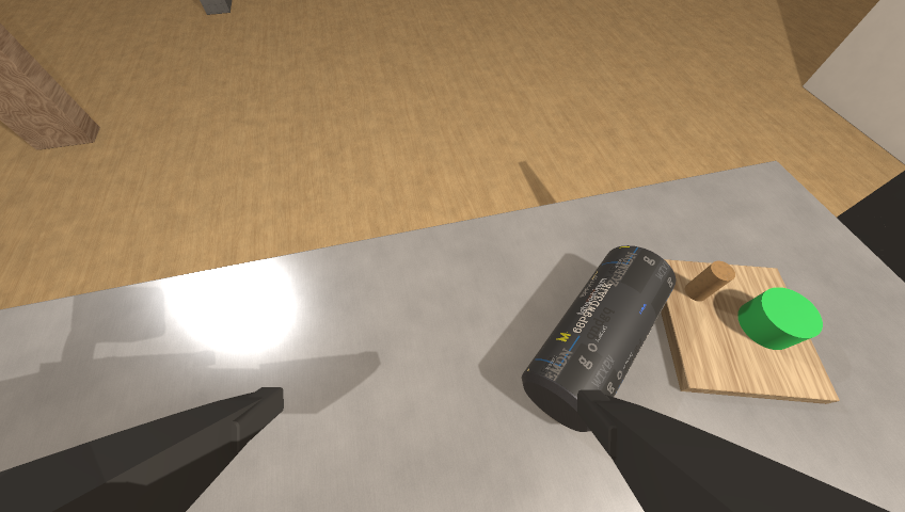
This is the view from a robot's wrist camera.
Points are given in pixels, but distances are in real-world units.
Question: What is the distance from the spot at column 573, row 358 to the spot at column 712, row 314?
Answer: 0.145 m

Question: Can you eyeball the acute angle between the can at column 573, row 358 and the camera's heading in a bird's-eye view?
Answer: 38 deg

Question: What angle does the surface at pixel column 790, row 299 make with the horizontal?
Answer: 0 deg

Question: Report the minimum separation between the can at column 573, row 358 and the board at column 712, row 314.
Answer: 0.008 m

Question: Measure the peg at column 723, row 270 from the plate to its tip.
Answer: 0.034 m

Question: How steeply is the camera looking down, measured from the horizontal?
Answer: 57 deg

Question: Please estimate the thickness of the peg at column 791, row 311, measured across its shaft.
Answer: 0.039 m

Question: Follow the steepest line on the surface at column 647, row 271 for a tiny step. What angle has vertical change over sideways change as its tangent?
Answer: 4 deg

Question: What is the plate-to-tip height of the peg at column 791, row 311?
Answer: 0.025 m

